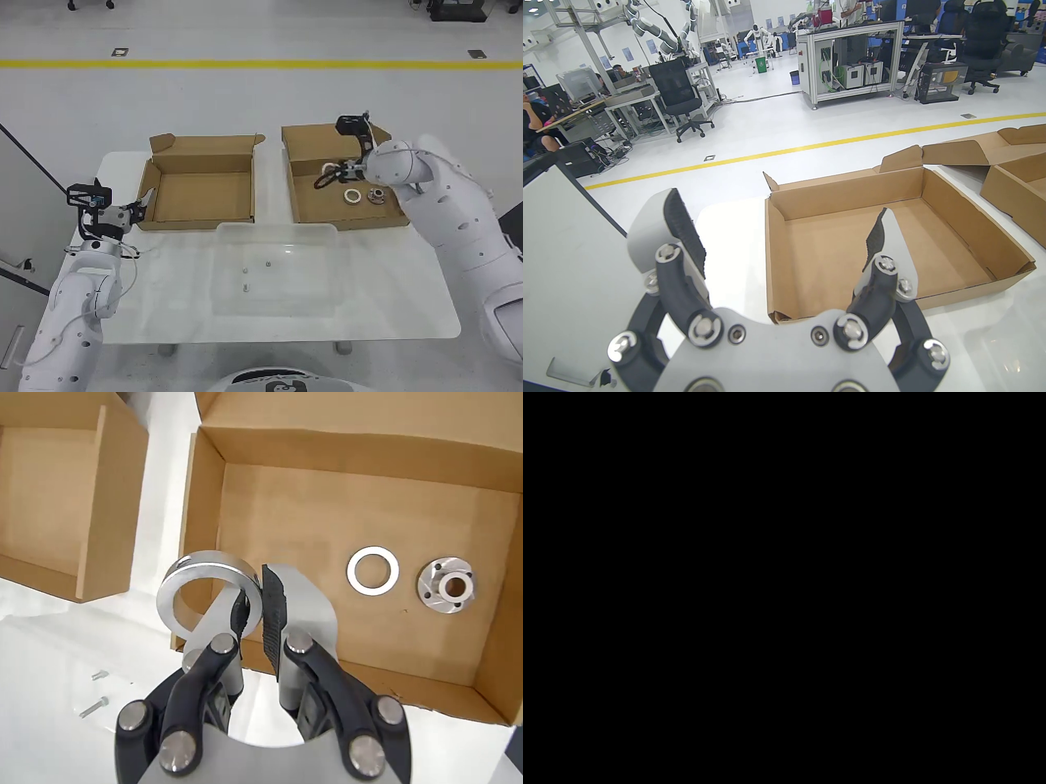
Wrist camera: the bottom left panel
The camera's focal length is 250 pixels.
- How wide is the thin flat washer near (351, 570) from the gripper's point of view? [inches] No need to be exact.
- 2 inches.
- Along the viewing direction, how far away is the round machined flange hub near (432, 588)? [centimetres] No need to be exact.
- 25 centimetres.
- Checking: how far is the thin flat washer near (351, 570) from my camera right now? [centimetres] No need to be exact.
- 26 centimetres.
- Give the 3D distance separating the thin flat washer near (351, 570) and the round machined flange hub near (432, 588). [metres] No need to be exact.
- 0.08 metres.
